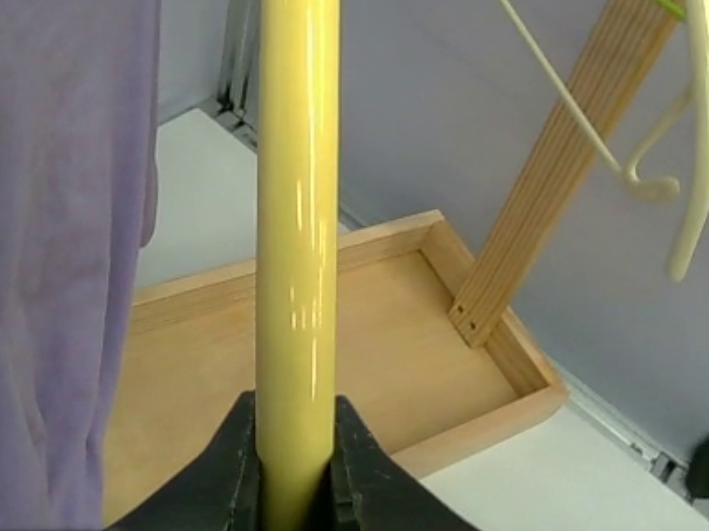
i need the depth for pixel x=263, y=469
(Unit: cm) Close to 10.1 cm.
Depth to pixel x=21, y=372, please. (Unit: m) 0.327 m, roughly.
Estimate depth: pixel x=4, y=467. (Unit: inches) Approximately 9.0 in.
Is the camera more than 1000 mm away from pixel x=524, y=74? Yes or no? No.
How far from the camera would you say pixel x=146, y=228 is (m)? Around 0.569 m.
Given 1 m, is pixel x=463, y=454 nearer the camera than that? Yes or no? Yes.
